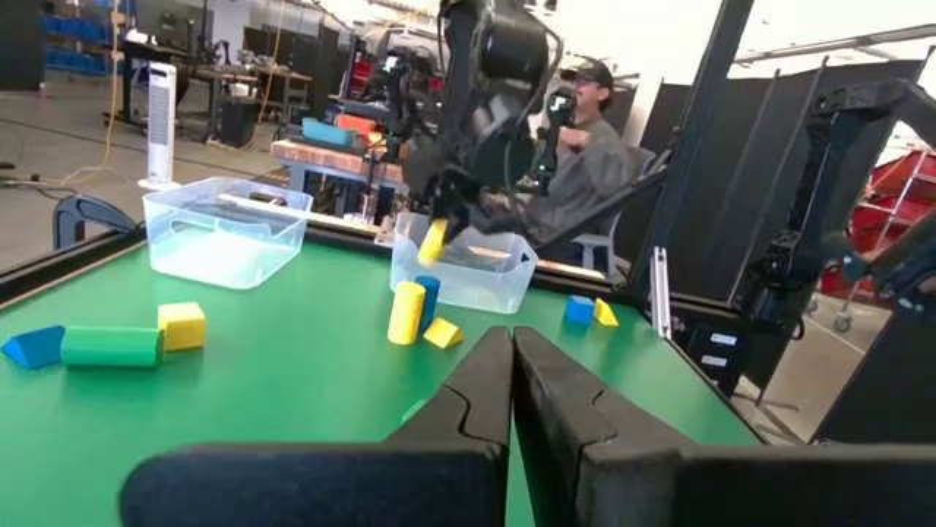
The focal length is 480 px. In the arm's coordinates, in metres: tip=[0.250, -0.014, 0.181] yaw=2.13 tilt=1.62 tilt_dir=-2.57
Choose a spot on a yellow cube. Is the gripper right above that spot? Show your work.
Yellow cube: pixel (180, 316)
Spot straight below the gripper: below the image
Gap right in the image ≈ -0.237 m
Gap up in the image ≈ 0.283 m
Image right, in the arm's axes = (cos(yaw), sin(yaw)) = (cos(2.13), sin(2.13)) = (-0.531, 0.848)
Image up, in the arm's axes = (-sin(yaw), cos(yaw)) = (-0.848, -0.531)
Move = gap right × image right + gap up × image up = -0.237 × (-0.531, 0.848) + 0.283 × (-0.848, -0.531) = (-0.114, -0.351) m
New position = tip + move = (0.250, -0.014) + (-0.114, -0.351) = (0.136, -0.365) m
Distance to move = √((-0.114)² + (-0.351)²) = 0.369 m
Lined up (within 0.02 m)? 0.369 ≥ 0.02, so no
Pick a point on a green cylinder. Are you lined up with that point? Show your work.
Green cylinder: pixel (95, 346)
Spot straight below the gripper: below the image
Gap right in the image ≈ -0.270 m
Gap up in the image ≈ 0.228 m
Image right, in the arm's axes = (cos(yaw), sin(yaw)) = (cos(2.13), sin(2.13)) = (-0.531, 0.848)
Image up, in the arm's axes = (-sin(yaw), cos(yaw)) = (-0.848, -0.531)
Move = gap right × image right + gap up × image up = -0.270 × (-0.531, 0.848) + 0.228 × (-0.848, -0.531) = (-0.050, -0.350) m
New position = tip + move = (0.250, -0.014) + (-0.050, -0.350) = (0.200, -0.364) m
Distance to move = √((-0.050)² + (-0.350)²) = 0.354 m
Lined up (within 0.02 m)? 0.354 ≥ 0.02, so no
